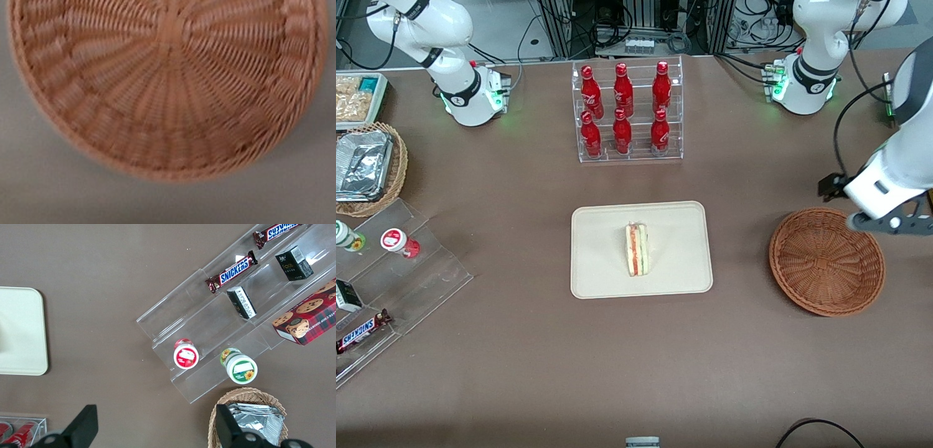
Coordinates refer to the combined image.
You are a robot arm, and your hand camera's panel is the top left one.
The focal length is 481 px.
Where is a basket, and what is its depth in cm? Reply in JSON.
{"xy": [168, 12], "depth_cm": 46.6}
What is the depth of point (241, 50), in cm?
47.6
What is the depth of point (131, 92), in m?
0.498
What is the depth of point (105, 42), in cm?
48.2
